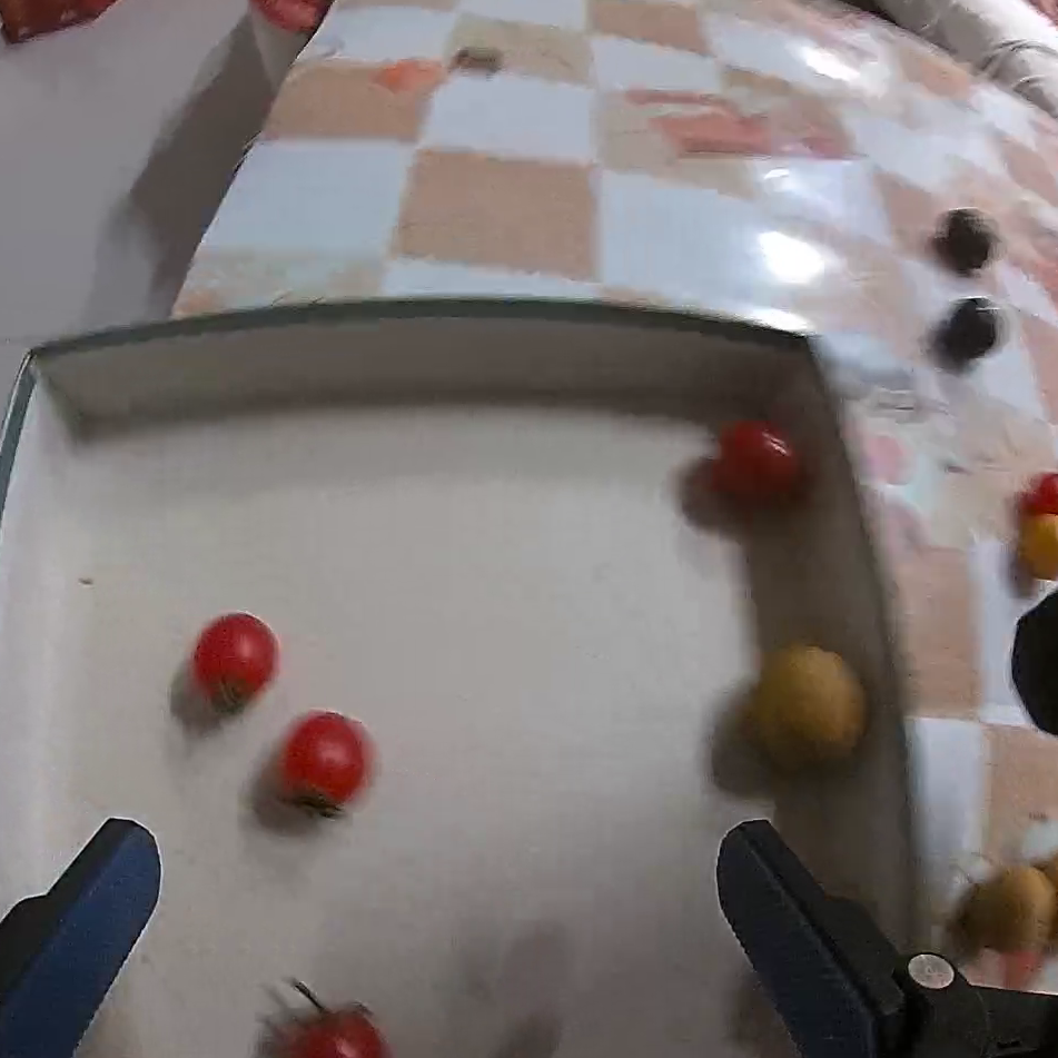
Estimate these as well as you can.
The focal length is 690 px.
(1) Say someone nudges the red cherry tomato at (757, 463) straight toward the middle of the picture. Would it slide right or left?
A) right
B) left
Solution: B) left
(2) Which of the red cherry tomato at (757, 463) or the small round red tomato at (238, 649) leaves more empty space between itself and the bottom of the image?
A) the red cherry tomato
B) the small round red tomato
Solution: A) the red cherry tomato
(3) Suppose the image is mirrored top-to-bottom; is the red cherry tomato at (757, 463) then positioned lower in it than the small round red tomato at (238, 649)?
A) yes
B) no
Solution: A) yes
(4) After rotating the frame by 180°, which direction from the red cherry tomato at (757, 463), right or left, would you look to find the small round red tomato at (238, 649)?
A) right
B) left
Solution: A) right
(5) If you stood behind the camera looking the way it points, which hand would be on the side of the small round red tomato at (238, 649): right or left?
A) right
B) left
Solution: B) left
